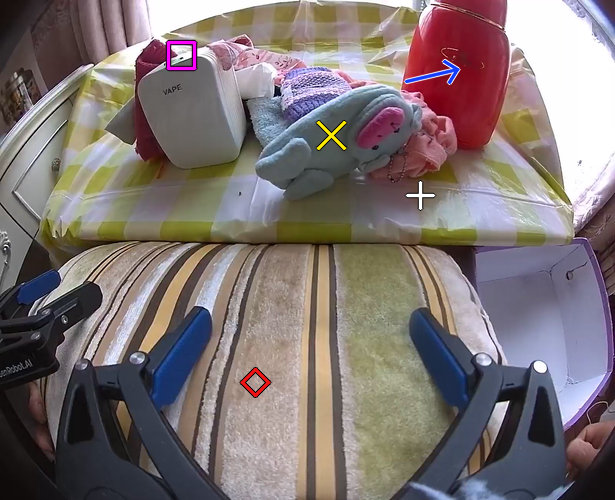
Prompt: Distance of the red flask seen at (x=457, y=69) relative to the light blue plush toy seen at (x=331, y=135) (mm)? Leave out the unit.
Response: 166

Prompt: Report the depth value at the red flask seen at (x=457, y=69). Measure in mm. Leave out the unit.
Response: 156

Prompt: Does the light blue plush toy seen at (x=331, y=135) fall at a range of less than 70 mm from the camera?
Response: no

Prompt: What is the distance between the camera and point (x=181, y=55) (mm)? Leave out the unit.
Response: 143

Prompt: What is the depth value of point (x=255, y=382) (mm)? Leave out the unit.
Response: 80

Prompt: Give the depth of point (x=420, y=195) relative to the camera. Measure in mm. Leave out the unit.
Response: 192

